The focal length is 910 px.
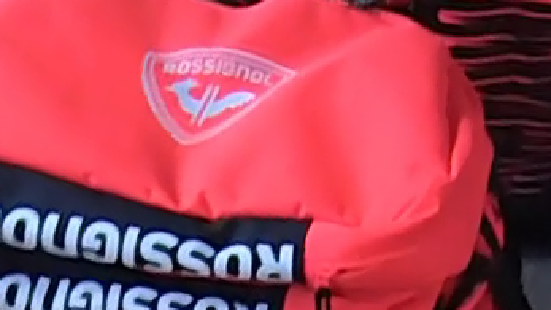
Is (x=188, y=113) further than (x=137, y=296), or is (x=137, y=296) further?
(x=188, y=113)

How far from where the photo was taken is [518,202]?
2.56m

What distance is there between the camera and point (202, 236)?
26.36 inches

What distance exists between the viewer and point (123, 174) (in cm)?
70.0

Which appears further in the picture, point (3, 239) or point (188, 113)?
point (188, 113)

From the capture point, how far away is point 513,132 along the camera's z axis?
8.156ft

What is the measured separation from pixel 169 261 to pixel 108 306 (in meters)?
0.08

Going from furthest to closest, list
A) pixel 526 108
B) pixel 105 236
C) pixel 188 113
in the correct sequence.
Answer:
pixel 526 108, pixel 188 113, pixel 105 236

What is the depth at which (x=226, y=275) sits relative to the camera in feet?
2.15

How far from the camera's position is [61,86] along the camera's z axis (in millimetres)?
829

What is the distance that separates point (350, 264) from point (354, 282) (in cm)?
1.5

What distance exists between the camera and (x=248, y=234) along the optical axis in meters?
0.66

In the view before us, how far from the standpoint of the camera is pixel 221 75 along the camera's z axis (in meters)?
0.88

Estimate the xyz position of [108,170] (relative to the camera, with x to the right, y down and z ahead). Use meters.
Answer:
(-0.126, 0.012, 0.699)

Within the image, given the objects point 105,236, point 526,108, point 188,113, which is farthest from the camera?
point 526,108

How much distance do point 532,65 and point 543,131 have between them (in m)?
0.21

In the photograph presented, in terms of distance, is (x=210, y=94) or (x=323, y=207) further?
(x=210, y=94)

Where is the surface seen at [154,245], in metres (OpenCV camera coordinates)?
(-0.086, 0.065, 0.656)

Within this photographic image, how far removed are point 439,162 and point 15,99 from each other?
13.69 inches

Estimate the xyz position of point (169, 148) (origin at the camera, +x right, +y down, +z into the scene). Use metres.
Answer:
(-0.088, -0.005, 0.767)

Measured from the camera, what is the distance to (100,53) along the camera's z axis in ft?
2.94

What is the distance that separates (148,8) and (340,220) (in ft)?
1.32

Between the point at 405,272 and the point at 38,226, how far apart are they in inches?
10.49
